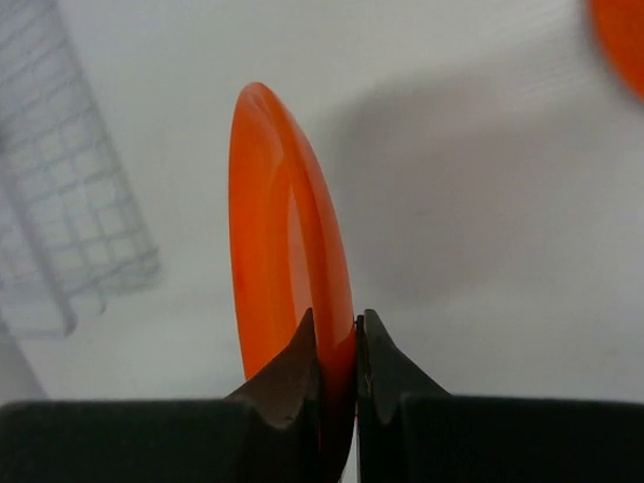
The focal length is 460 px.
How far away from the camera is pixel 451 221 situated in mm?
294

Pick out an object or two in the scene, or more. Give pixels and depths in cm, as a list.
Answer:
- small orange plate [284, 233]: 22.9 cm

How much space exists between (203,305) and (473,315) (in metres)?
0.262

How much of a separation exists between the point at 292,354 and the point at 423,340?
25.2 cm

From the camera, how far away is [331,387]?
0.321 feet

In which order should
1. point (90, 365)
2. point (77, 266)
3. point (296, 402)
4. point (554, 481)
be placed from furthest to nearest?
point (90, 365) > point (77, 266) > point (296, 402) > point (554, 481)

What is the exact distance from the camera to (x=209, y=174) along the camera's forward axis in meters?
0.389

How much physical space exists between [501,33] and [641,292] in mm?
165

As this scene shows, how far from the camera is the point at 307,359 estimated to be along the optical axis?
0.100 m

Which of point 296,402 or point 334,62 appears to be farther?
point 334,62

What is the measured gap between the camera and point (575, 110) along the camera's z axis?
0.238m

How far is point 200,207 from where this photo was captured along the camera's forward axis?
0.408 m

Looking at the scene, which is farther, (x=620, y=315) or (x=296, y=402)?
(x=620, y=315)

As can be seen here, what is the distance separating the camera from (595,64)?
0.227m

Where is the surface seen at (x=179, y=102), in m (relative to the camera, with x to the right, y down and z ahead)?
(-0.116, -0.113, 0.379)

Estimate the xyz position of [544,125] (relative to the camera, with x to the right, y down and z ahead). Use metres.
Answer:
(0.123, -0.064, 0.248)

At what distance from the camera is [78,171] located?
0.480m

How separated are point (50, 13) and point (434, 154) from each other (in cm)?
37.2
